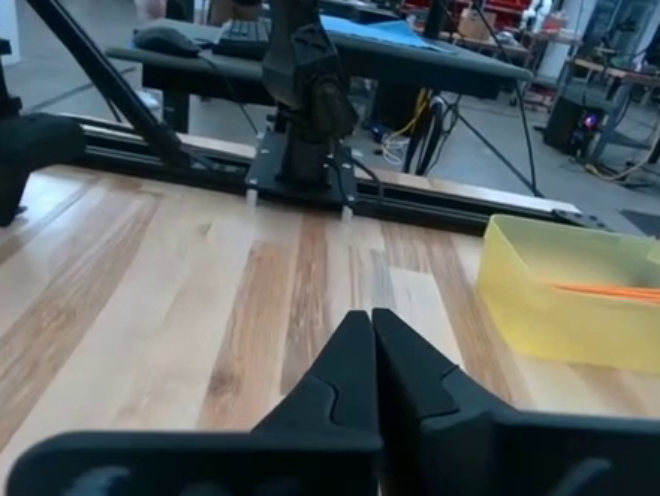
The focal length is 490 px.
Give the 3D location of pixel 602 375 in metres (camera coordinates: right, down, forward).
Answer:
(0.208, 0.097, 0.380)

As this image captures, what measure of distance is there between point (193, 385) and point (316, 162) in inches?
12.27

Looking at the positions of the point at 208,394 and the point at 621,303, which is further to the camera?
the point at 621,303

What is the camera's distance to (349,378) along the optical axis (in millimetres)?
72

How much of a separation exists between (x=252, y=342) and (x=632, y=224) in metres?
3.537

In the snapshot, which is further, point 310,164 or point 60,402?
point 310,164

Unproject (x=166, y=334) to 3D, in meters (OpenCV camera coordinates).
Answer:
(-0.110, 0.058, 0.321)

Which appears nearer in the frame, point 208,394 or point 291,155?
point 208,394

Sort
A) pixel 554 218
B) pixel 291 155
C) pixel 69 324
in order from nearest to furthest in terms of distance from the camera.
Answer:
pixel 69 324 → pixel 291 155 → pixel 554 218

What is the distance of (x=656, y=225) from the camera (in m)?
3.299

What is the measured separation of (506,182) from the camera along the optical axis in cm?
351.9

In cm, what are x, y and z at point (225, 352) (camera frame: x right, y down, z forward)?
(-7.0, 6.9, 31.8)

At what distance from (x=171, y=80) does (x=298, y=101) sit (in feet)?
1.529

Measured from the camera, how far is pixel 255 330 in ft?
1.132

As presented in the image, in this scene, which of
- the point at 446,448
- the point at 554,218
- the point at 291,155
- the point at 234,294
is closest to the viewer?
the point at 446,448

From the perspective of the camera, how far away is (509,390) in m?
0.344

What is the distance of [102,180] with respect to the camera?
20.16 inches

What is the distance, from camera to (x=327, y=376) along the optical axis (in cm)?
7.2

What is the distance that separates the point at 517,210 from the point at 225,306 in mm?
415

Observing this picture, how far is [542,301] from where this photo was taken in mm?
358

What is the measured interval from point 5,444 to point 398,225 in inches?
16.67

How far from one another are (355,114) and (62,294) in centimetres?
33.5

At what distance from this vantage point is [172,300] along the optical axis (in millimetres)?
355
